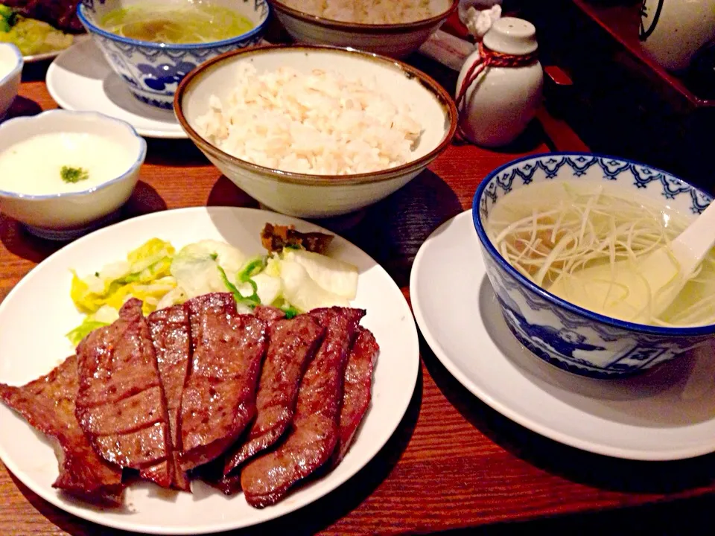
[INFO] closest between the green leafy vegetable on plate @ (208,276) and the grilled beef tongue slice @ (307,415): grilled beef tongue slice
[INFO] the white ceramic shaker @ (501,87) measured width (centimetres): 5.4
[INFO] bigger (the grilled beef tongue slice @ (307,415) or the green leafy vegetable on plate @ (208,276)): green leafy vegetable on plate
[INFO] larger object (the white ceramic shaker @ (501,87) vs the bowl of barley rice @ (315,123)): bowl of barley rice
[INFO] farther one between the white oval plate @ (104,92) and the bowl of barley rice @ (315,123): white oval plate
